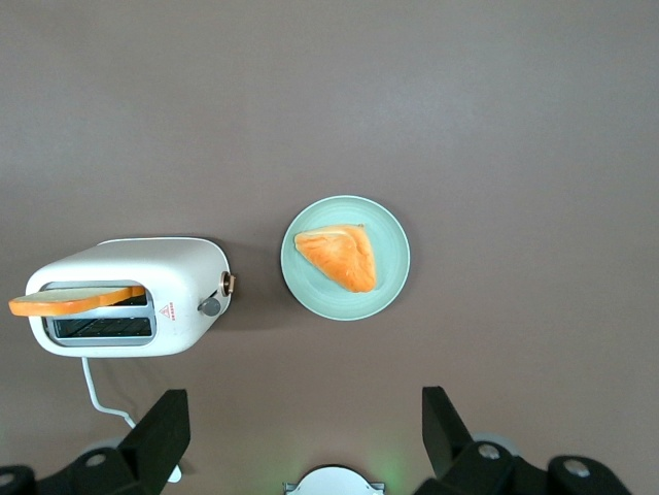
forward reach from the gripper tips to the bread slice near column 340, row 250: 43.6 cm
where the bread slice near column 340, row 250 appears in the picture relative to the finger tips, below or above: above
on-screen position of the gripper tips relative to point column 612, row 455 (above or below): above
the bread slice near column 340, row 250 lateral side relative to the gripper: right
